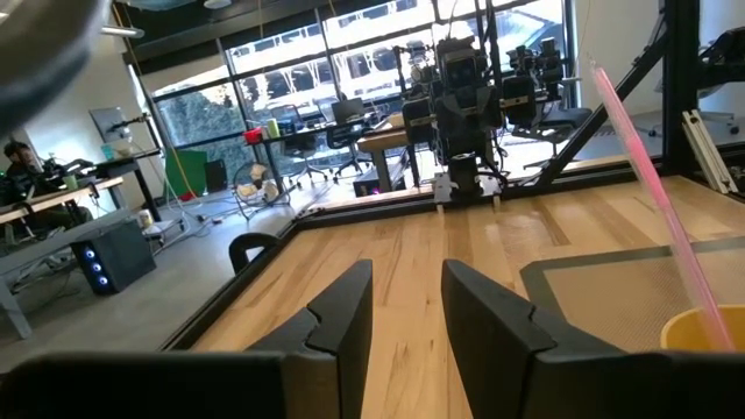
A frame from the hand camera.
Euclidean distance to the thin translucent pink utensil from fingertips	16.6 cm
